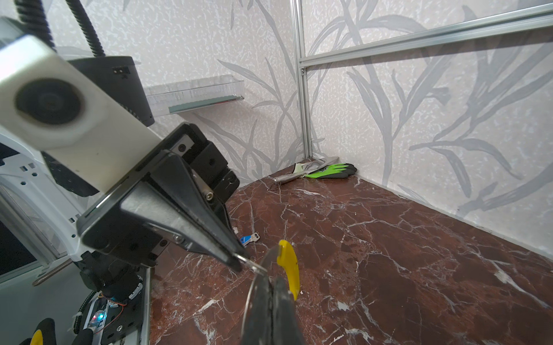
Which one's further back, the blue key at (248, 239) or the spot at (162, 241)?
The blue key at (248, 239), I'd say.
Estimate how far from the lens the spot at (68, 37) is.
51.5 cm.
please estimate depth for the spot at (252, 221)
Around 61.2 cm.
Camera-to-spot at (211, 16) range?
Depth: 64.5 cm.
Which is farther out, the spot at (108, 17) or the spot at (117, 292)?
The spot at (108, 17) is more distant.
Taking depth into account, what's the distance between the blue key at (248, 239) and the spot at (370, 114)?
Around 53.4 cm, point to point.
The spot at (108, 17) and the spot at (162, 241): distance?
Just about 69.5 cm.
